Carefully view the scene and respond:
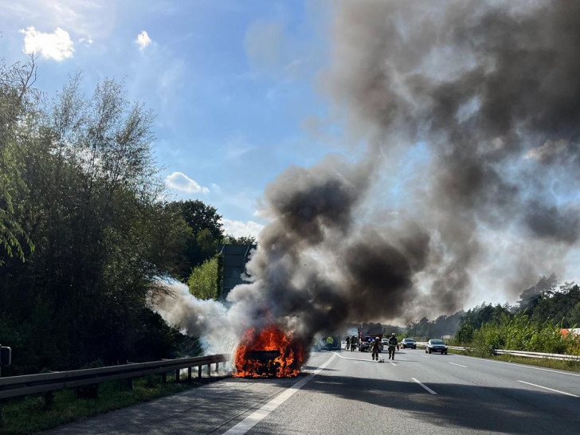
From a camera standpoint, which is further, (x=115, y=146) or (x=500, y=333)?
(x=500, y=333)

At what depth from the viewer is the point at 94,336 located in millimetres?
18078

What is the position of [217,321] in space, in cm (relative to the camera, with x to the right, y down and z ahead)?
(-263, 380, 1947)

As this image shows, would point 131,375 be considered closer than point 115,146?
Yes

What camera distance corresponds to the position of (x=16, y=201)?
570 inches

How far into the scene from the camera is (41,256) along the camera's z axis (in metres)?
16.2

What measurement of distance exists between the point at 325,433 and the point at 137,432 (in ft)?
8.76

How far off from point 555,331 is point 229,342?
70.5 feet

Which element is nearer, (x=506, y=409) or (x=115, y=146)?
(x=506, y=409)

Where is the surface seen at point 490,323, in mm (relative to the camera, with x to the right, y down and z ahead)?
(15276, 8048, 40625)

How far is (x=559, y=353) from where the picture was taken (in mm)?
29375

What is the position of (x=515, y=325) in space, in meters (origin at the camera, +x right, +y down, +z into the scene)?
(15.42, 7.37, 36.38)

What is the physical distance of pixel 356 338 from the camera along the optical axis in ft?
174

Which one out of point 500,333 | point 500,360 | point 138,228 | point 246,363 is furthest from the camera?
point 500,333

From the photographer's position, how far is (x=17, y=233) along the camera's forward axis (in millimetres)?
15531

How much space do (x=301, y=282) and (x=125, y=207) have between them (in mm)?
6653

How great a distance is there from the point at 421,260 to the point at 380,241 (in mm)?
1801

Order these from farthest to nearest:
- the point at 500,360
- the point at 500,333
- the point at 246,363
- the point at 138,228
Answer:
the point at 500,333
the point at 500,360
the point at 138,228
the point at 246,363

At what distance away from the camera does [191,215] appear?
74375mm

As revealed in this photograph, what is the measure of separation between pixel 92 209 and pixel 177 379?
6131 millimetres

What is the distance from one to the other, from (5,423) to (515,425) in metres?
7.99

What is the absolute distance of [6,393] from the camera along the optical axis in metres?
7.70

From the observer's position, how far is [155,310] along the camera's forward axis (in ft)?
74.4
